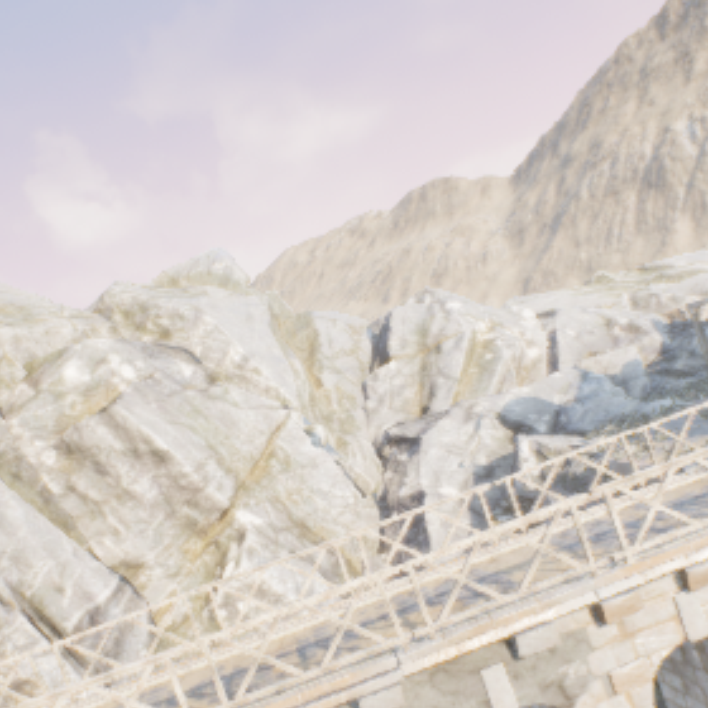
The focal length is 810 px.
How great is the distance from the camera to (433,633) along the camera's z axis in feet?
36.0

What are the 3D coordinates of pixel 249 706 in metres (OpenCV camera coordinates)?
(-1.49, 4.99, 10.78)

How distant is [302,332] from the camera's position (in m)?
37.0

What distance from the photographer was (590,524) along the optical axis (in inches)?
589

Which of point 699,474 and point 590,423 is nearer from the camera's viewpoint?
point 699,474

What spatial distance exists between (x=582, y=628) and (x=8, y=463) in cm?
1962

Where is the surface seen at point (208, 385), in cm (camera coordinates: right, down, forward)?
(-552, 137, 3018)

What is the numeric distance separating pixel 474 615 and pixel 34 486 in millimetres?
18064

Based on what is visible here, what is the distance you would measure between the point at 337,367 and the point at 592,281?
70.8 ft

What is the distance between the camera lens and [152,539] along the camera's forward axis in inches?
1005

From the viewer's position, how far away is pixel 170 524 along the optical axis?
85.3ft

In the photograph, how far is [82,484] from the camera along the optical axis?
25830mm

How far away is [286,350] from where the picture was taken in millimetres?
34508

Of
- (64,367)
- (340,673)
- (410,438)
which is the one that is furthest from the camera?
(410,438)

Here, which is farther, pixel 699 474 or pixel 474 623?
pixel 699 474

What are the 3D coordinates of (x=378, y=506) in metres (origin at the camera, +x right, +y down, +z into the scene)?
(0.83, 5.87, 29.76)

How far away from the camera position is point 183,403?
94.7 feet

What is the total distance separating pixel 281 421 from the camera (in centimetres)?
3025

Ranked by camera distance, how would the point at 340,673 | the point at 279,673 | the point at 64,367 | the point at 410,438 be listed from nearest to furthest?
the point at 340,673, the point at 279,673, the point at 64,367, the point at 410,438

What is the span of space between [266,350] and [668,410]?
15324 millimetres

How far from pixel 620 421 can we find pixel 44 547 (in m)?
19.0

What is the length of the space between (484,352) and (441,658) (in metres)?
23.8

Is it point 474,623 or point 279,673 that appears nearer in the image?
point 474,623
